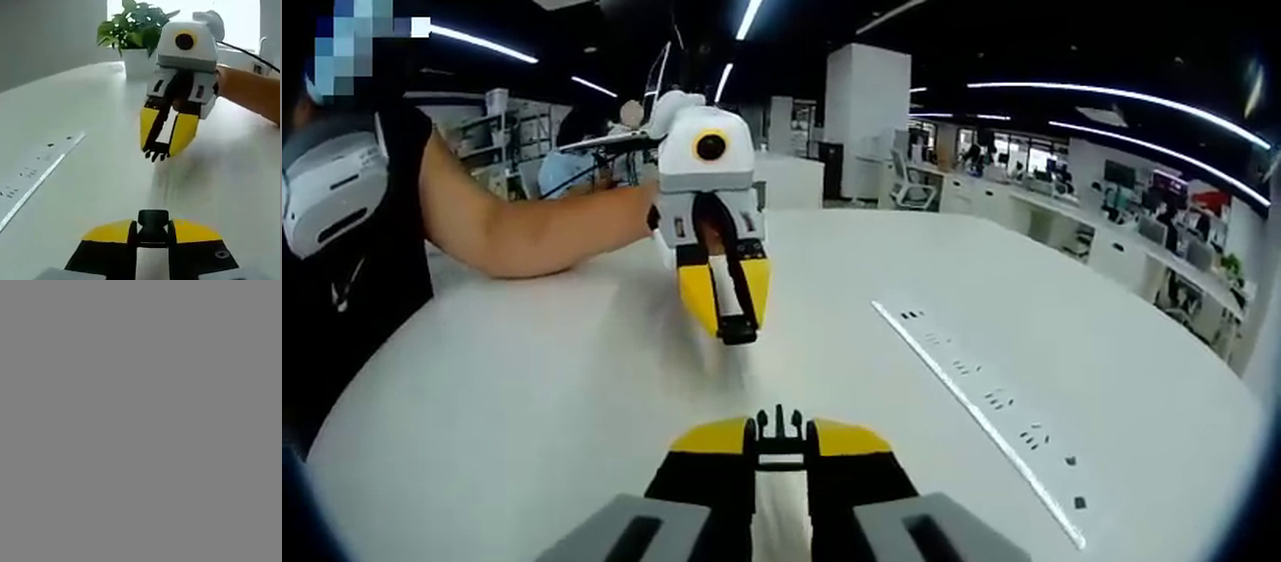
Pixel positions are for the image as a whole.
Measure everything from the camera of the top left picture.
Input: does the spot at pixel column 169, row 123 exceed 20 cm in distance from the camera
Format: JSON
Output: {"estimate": true}
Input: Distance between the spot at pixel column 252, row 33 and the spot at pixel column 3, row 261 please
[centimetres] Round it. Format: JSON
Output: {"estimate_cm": 257}
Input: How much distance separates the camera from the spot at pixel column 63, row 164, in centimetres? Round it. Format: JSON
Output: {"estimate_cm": 26}
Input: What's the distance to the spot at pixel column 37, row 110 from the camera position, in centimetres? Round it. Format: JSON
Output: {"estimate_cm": 49}
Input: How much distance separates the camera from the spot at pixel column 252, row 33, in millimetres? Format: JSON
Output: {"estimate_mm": 1848}
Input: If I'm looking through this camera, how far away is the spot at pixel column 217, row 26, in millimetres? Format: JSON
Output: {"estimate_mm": 231}
